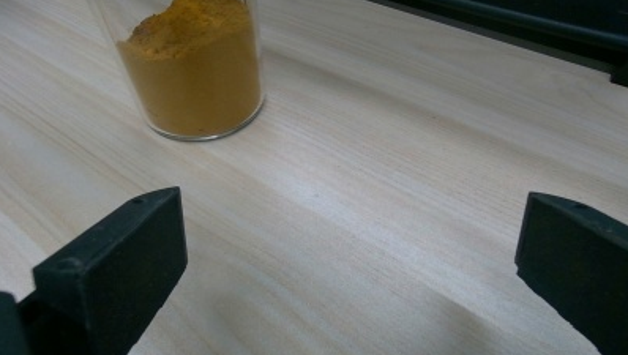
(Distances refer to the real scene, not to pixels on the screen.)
The vector from the spot at (625, 216) to the spot at (264, 319) has a length of 20 cm.
From where the picture was taken, the spot at (625, 216) is about 19 cm away.
Relative to the camera, the spot at (417, 297) sits at a depth of 16 cm.
Of the spot at (264, 319) and the spot at (26, 84), the one nearer the lens is the spot at (264, 319).
